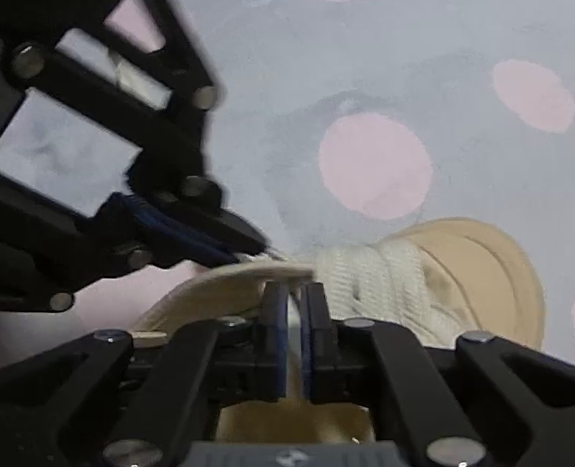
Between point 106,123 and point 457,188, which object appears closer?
point 106,123

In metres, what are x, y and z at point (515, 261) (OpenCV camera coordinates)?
(0.106, 0.015, 0.243)

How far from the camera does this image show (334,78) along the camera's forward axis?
1.164 ft

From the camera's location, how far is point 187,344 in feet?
0.329

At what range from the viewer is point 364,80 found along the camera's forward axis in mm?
357

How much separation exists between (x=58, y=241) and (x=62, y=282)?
1.8 centimetres

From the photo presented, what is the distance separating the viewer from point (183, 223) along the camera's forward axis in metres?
0.181

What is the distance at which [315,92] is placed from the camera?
346 millimetres

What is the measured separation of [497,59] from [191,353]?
37.8 centimetres

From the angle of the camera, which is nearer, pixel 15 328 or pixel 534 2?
pixel 15 328

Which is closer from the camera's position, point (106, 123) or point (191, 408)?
point (191, 408)

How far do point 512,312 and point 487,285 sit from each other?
0.018 meters

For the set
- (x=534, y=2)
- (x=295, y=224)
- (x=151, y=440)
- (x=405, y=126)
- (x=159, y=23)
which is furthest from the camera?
(x=534, y=2)

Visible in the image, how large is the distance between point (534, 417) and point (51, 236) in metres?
0.135

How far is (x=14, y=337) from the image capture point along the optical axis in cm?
24.8

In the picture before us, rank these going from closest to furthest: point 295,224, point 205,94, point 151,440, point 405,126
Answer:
point 151,440, point 205,94, point 295,224, point 405,126

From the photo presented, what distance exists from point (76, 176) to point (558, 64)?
14.73 inches

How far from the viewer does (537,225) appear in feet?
1.050

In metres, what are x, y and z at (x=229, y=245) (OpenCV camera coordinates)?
(-0.021, 0.004, 0.199)

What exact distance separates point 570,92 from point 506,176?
0.122m

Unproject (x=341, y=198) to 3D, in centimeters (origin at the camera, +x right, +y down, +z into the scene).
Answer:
(3.0, -1.9, 30.9)

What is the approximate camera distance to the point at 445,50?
0.386 metres

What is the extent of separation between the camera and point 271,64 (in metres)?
0.354
